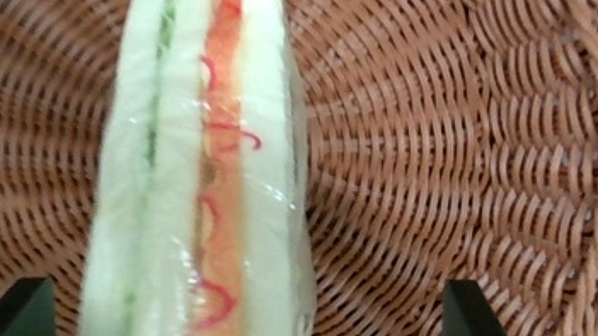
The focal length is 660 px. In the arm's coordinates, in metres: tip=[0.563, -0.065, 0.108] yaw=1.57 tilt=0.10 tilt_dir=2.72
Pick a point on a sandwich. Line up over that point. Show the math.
Sandwich: pixel (203, 188)
Going straight down, the gripper lands at: (253, 288)
Gap right in the picture ≈ -0.012 m
Gap up in the picture ≈ 0.026 m
Picture right, in the arm's axes = (cos(yaw), sin(yaw)) = (cos(1.57), sin(1.57)) = (0.001, 1.000)
Picture up, in the arm's axes = (-sin(yaw), cos(yaw)) = (-1.000, 0.001)
Move = gap right · picture right + gap up · picture up = -0.012 · (0.001, 1.000) + 0.026 · (-1.000, 0.001) = (-0.026, -0.012) m
Target = tip + move = (0.563, -0.065) + (-0.026, -0.012) = (0.537, -0.077) m
Length of the move = √((-0.026)² + (-0.012)²) = 0.029 m
Lined up already (within 0.02 m)? 0.029 ≥ 0.02, so no
